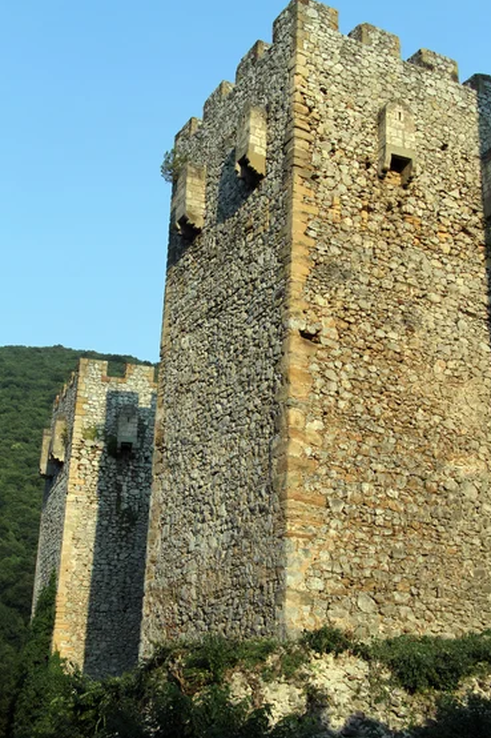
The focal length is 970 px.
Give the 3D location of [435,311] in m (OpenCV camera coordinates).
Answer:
(2.53, -0.77, 12.88)

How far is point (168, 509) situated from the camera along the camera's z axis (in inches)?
539

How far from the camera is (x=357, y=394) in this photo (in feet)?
38.9

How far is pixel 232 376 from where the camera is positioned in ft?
41.9

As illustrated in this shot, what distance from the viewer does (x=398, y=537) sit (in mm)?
11522

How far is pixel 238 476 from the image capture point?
12.1 metres

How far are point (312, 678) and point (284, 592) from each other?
100cm

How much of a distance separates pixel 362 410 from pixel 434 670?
124 inches

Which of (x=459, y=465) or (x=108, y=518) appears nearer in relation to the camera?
(x=459, y=465)

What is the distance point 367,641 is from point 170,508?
12.7 feet

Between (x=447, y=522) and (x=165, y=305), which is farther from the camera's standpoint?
(x=165, y=305)

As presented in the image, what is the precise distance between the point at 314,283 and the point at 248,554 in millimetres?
3404

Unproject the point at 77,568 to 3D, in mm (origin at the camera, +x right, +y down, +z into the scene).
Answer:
(-3751, 4451, 21659)

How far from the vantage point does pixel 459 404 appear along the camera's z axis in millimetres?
12670

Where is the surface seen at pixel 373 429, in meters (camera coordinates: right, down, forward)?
(1.56, 0.74, 11.82)

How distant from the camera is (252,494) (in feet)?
38.3

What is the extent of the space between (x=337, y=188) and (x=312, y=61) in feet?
5.94

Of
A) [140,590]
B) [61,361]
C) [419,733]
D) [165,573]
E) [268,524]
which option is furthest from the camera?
[61,361]

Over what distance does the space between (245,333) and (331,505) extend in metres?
2.71

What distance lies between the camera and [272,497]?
11.2m

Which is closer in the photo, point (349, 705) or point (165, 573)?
point (349, 705)

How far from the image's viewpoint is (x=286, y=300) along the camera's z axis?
11829mm

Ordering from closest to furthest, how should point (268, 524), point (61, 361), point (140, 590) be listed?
1. point (268, 524)
2. point (140, 590)
3. point (61, 361)
